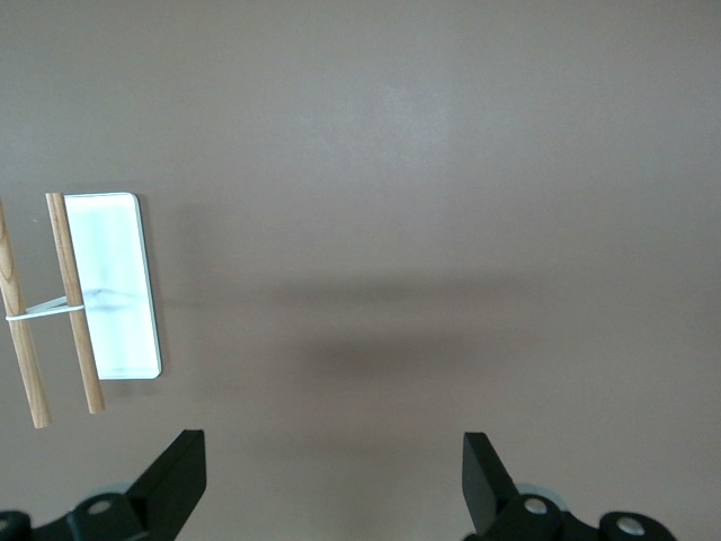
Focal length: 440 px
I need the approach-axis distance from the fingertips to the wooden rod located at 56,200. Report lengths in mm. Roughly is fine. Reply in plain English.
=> Close to 272 mm.
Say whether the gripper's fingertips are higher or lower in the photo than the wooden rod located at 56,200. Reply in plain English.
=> The gripper's fingertips are lower in the photo.
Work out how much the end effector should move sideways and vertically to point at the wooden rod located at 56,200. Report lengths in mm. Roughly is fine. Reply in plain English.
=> Roughly 292 mm to the left and 113 mm up.
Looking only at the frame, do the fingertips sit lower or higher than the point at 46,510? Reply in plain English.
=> The fingertips are higher in the frame.
